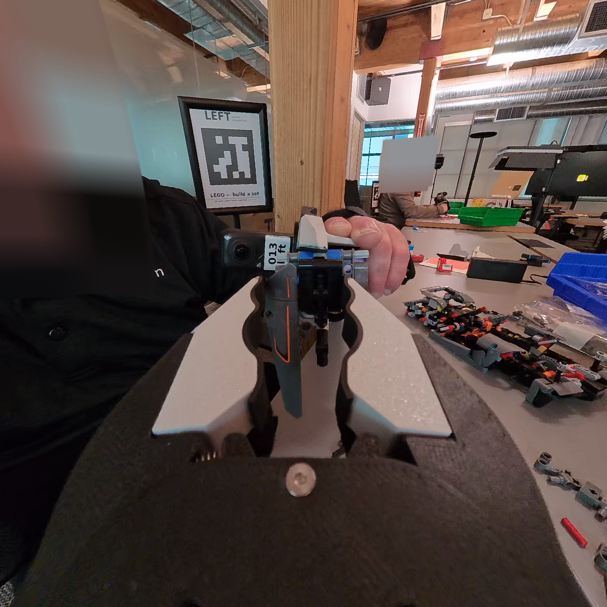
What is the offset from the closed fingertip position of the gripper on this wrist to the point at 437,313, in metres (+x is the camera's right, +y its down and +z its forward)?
(0.238, 0.033, 0.301)

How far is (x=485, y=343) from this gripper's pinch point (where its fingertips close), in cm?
31.8

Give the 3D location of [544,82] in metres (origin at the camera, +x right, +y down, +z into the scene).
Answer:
(4.000, -3.680, 4.231)

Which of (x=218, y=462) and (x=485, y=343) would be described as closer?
(x=218, y=462)

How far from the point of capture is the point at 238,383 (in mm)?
73

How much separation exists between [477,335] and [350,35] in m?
0.787

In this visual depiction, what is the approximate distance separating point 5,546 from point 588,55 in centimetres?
725.3

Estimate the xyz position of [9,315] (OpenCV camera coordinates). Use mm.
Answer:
(-276, 11, 239)

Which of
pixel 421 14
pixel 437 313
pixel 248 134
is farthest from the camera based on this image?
pixel 421 14

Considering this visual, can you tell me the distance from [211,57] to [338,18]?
3.572 m

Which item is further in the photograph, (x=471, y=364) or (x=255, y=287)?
(x=471, y=364)

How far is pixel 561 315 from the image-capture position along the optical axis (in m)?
0.454

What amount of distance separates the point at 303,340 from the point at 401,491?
28.87 inches

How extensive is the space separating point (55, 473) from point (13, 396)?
94 millimetres

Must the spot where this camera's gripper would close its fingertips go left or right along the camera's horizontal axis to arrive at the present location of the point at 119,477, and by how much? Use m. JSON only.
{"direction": "left", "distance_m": 0.039}

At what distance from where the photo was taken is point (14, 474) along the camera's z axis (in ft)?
0.794

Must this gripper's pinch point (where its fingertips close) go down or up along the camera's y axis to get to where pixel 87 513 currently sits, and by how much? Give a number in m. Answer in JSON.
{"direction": "down", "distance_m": 0.054}

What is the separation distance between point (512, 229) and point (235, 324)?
2.063 m

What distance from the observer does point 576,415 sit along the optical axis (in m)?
0.285

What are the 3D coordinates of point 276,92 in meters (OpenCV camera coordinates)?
(-0.070, -0.550, 0.665)

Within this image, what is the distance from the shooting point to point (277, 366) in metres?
0.160

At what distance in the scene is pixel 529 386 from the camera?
1.053 feet

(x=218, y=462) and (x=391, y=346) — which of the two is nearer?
(x=218, y=462)

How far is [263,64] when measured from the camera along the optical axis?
11.330 feet

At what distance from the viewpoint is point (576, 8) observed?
322.8 centimetres

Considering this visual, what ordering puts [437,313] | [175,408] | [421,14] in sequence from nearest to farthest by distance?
[175,408]
[437,313]
[421,14]

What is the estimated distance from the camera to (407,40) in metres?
4.049
